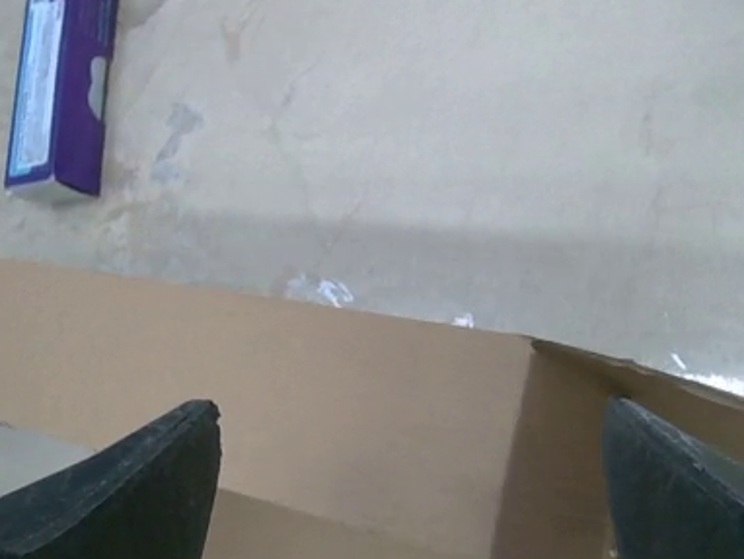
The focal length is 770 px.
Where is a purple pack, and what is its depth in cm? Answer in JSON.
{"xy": [63, 65], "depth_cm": 50.9}
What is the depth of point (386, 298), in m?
0.425
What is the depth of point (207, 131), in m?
0.500
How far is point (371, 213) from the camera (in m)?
0.439
